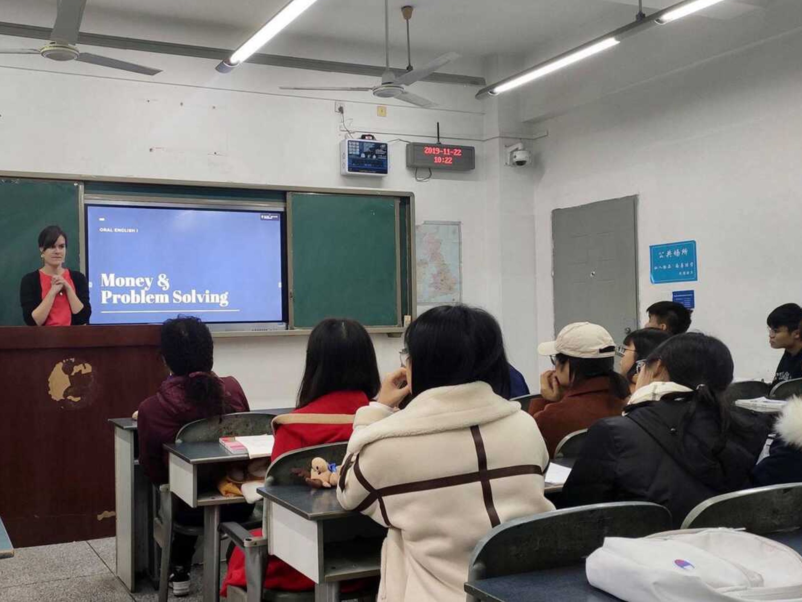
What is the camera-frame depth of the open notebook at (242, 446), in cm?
270.3
